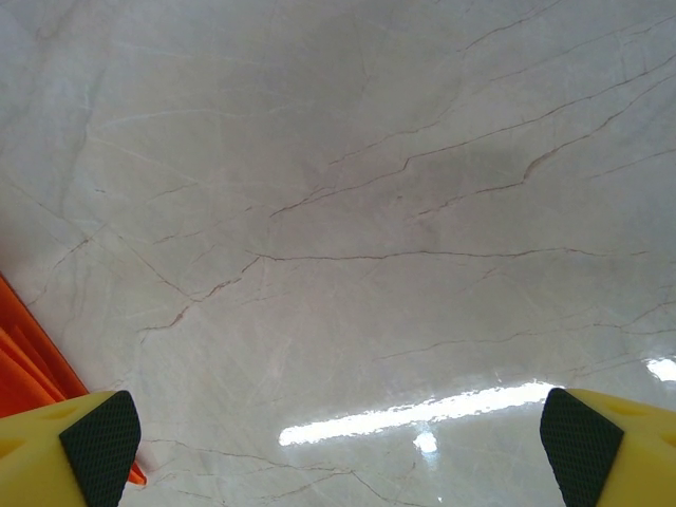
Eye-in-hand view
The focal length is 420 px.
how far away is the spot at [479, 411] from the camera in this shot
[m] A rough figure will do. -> The spot at [479, 411] sits about 0.13 m away.
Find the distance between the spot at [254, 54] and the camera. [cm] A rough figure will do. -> The camera is 14 cm from the spot at [254, 54].
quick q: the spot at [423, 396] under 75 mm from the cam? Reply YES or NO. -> NO
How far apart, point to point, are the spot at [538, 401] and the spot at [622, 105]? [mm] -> Close to 89 mm.
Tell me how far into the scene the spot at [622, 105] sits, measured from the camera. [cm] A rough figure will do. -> 11 cm, roughly.
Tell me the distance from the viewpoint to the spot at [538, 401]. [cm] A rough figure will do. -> About 13 cm from the camera.
